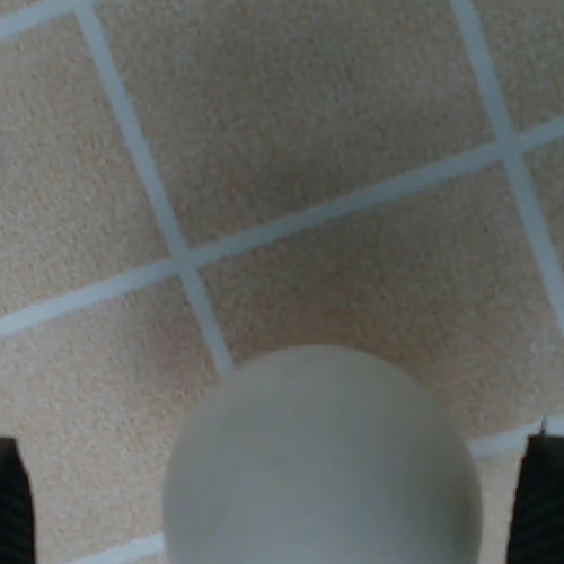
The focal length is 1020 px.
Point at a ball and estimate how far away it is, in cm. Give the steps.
Location: (320, 479)
Edge pixels: (164, 498), (479, 498)
Span in pixels = 479 - 164 = 315 px
Actual span ≈ 3.8 cm
Depth = focal length · actual span / span in pixels = 1020 · 3.8 / 315 = 12.3 cm
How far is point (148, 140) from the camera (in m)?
0.141
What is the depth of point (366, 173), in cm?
13.8
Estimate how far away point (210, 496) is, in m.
0.120
